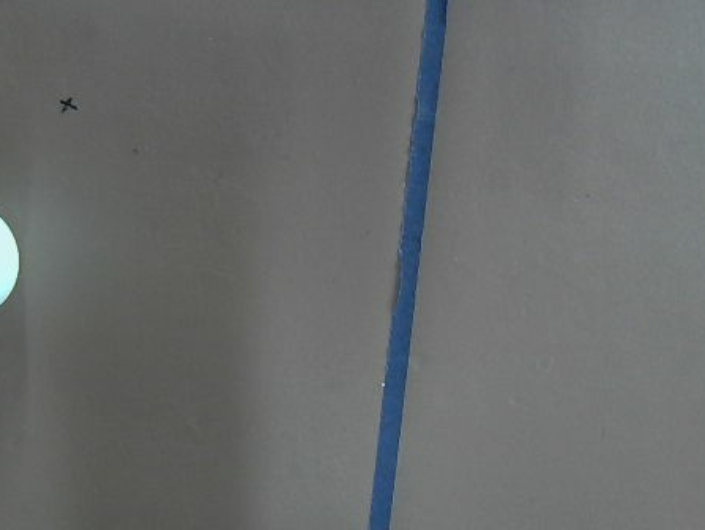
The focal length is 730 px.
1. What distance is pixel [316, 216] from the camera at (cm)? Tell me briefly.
Approximately 33.7cm.
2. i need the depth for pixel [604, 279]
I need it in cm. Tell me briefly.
34.3cm from the camera.
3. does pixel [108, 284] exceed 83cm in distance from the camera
No
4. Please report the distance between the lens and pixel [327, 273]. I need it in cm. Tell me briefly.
The depth is 34.0cm.
